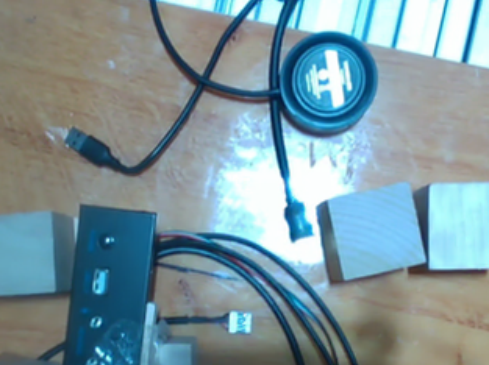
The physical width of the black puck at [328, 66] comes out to 58 mm.
